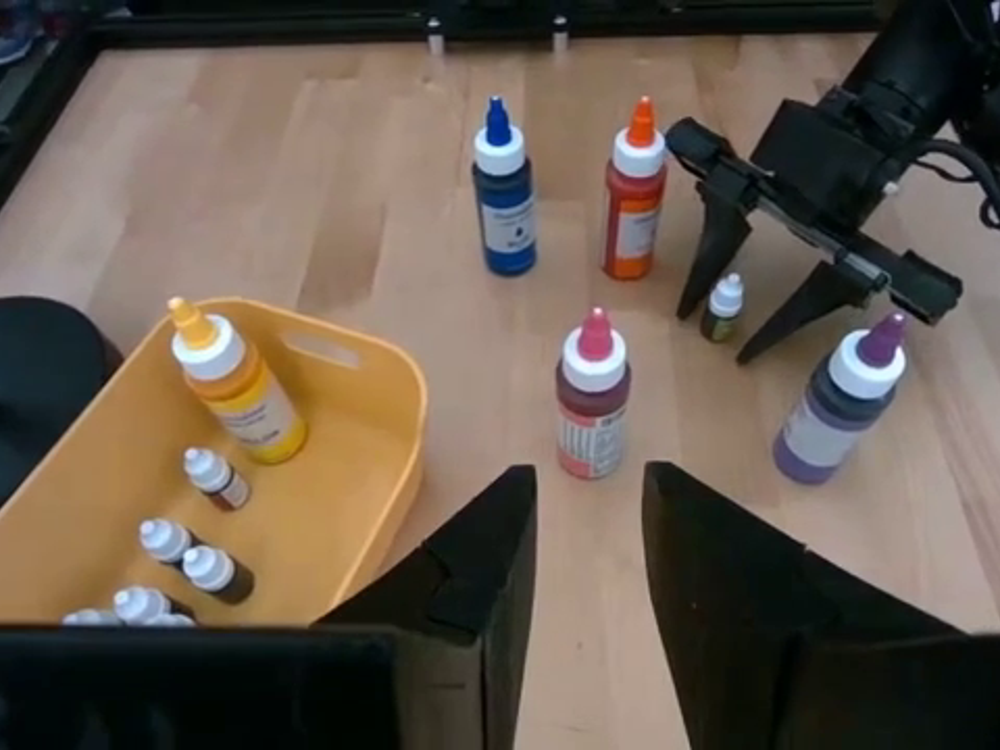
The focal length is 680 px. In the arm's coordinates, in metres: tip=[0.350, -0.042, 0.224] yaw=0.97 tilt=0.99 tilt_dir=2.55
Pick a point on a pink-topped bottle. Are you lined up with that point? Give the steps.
Pink-topped bottle: at (592, 365)
Where the gripper would land, going straight down: (569, 738)
Error right in the image ≈ 0.013 m
Error up in the image ≈ 0.126 m
Image right, in the arm's axes = (cos(yaw), sin(yaw)) = (cos(0.97), sin(0.97)) = (0.565, 0.825)
Image up, in the arm's axes = (-sin(yaw), cos(yaw)) = (-0.825, 0.565)
Move = error right * image right + error up * image up = 0.013 * (0.565, 0.825) + 0.126 * (-0.825, 0.565) = (-0.097, 0.082) m
Target = tip + move = (0.350, -0.042) + (-0.097, 0.082) = (0.253, 0.040) m
Distance to move = sqrt((-0.097)^2 + 0.082^2) = 0.127 m
Lined up (within 0.02 m)? 0.127 >= 0.02, so no
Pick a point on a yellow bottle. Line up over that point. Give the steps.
Yellow bottle: at (230, 378)
Where the gripper would land, going straight down: (569, 738)
Error right in the image ≈ -0.150 m
Error up in the image ≈ 0.135 m
Image right, in the arm's axes = (cos(yaw), sin(yaw)) = (cos(0.97), sin(0.97)) = (0.565, 0.825)
Image up, in the arm's axes = (-sin(yaw), cos(yaw)) = (-0.825, 0.565)
Move = error right * image right + error up * image up = -0.150 * (0.565, 0.825) + 0.135 * (-0.825, 0.565) = (-0.196, -0.047) m
Target = tip + move = (0.350, -0.042) + (-0.196, -0.047) = (0.154, -0.089) m
Distance to move = sqrt((-0.196)^2 + (-0.047)^2) = 0.202 m
Lined up before the move (within 0.02 m)? 0.202 >= 0.02, so no
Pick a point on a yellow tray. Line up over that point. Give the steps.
Yellow tray: at (55, 555)
Where the gripper would land, going straight down: (569, 738)
Error right in the image ≈ -0.226 m
Error up in the image ≈ 0.066 m
Image right, in the arm's axes = (cos(yaw), sin(yaw)) = (cos(0.97), sin(0.97)) = (0.565, 0.825)
Image up, in the arm's axes = (-sin(yaw), cos(yaw)) = (-0.825, 0.565)
Move = error right * image right + error up * image up = -0.226 * (0.565, 0.825) + 0.066 * (-0.825, 0.565) = (-0.182, -0.149) m
Target = tip + move = (0.350, -0.042) + (-0.182, -0.149) = (0.168, -0.191) m
Distance to move = sqrt((-0.182)^2 + (-0.149)^2) = 0.235 m
Lined up before the move (within 0.02 m)? 0.235 >= 0.02, so no
